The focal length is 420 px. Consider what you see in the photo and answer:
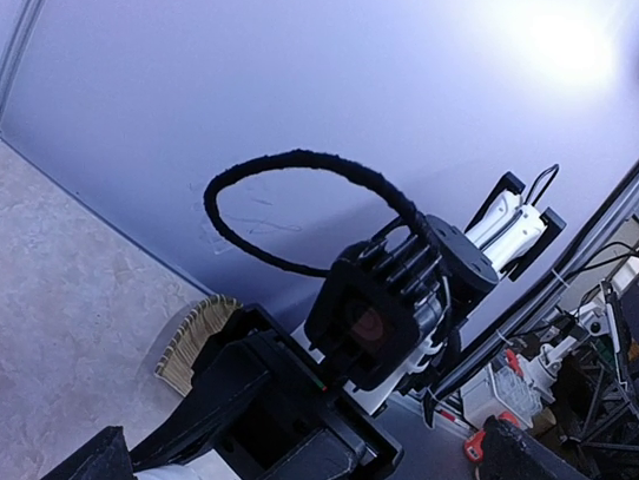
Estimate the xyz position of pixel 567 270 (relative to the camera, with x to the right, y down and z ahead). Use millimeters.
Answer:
(419, 50, 618)

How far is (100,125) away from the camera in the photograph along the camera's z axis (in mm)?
627

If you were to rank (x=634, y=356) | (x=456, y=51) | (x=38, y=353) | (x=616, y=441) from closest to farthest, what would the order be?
(x=38, y=353) < (x=456, y=51) < (x=616, y=441) < (x=634, y=356)

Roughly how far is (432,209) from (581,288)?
0.32 metres

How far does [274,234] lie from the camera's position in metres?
0.67

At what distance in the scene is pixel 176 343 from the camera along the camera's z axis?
1.552 feet

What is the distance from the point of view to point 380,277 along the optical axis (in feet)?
0.37

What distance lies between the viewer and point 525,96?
1.804 feet

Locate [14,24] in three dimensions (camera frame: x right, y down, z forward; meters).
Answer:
(-0.534, -0.387, 0.529)

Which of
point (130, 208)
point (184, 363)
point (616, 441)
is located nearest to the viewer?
point (184, 363)

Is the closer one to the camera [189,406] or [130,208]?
[189,406]

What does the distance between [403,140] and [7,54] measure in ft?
2.35

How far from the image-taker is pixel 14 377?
0.32 metres

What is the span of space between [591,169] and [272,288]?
57.7 centimetres

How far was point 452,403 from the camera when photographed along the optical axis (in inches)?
32.03

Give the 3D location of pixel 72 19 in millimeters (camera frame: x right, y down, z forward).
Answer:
(-419, -382, 558)

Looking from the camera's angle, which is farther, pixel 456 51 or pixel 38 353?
pixel 456 51

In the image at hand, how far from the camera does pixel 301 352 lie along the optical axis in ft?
0.59

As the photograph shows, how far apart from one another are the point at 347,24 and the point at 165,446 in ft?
1.87

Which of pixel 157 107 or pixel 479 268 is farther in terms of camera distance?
pixel 157 107

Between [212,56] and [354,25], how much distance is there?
0.705 ft

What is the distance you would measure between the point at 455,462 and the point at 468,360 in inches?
7.65

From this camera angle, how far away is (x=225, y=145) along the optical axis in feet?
2.05
